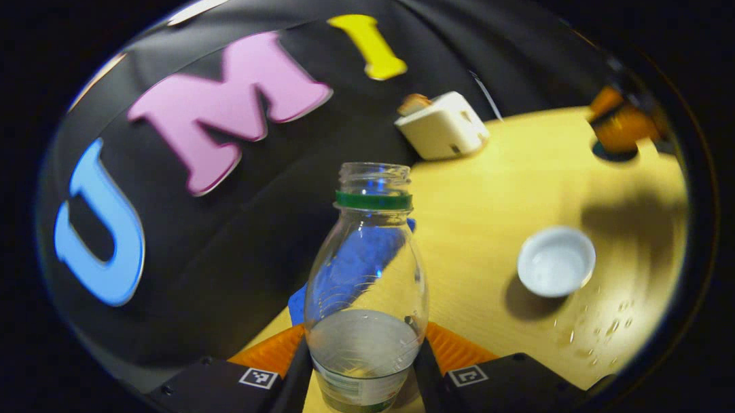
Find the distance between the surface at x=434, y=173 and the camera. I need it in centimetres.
54.0
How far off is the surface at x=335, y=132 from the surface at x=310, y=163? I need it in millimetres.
101
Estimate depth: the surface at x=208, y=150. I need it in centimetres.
31.5
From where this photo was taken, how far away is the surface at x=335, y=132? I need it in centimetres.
46.1
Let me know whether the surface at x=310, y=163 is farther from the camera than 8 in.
Yes
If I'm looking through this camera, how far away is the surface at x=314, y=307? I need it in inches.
3.3
